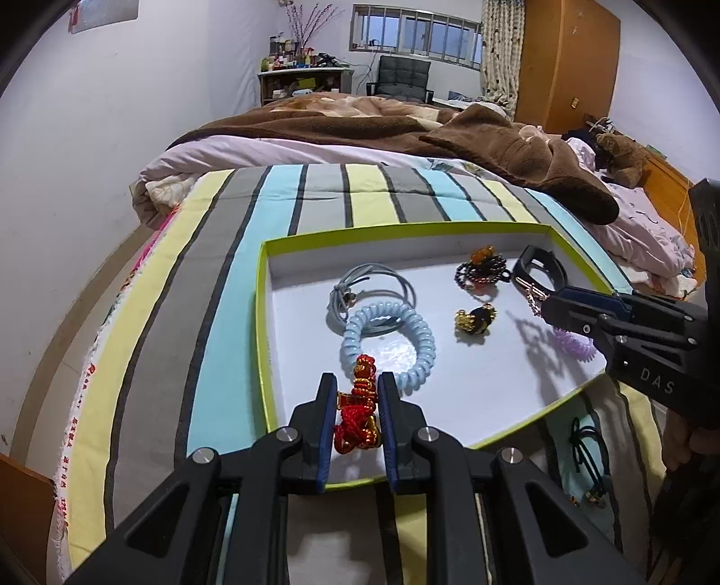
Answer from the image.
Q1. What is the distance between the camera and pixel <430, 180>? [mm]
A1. About 326 millimetres.

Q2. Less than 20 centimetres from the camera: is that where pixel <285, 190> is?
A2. No.

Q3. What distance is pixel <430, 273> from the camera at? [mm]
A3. About 204 millimetres.

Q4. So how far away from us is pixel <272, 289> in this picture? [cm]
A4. About 18.6 centimetres.

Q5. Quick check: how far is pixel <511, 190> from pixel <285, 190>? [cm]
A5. About 33.9 centimetres.

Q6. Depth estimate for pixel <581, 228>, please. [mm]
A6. About 301 millimetres.

